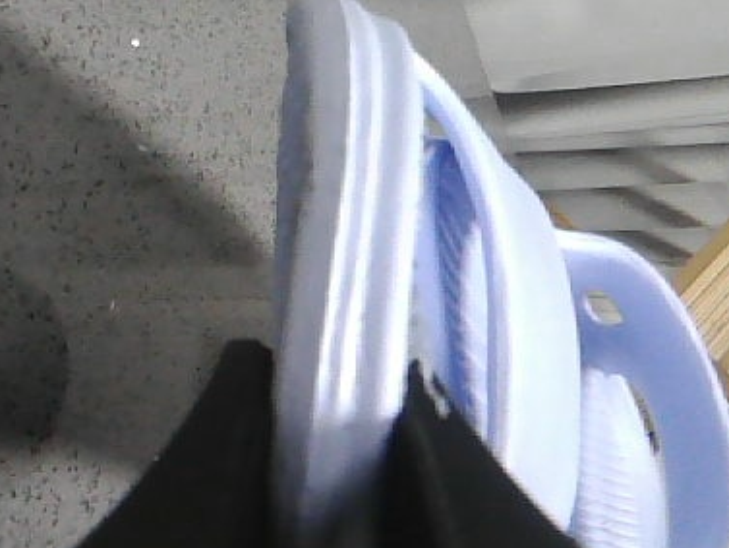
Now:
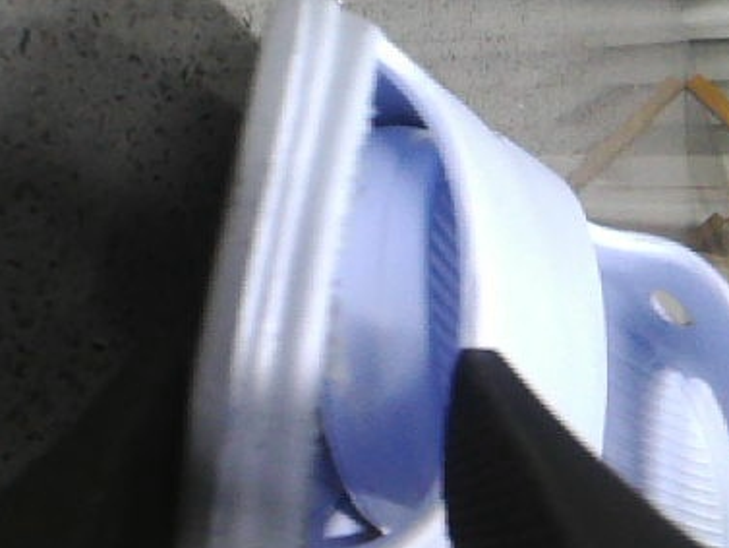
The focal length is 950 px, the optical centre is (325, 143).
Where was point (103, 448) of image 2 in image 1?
on the gripper
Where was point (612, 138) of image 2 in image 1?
hidden
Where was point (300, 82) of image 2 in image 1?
moved
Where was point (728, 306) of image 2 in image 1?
moved
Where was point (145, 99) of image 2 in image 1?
out of view
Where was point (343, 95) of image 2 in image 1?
moved
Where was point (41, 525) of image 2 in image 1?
on the gripper
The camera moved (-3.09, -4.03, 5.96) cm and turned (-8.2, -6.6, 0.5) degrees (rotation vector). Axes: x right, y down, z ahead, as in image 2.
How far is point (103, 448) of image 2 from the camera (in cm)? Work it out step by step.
In image 1: it moves with the camera, so can't triangulate
Estimated depth ≈ 8.6 cm
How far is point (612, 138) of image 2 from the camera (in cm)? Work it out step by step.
In image 1: hidden, so can't triangulate
Estimated depth ≈ 59.6 cm
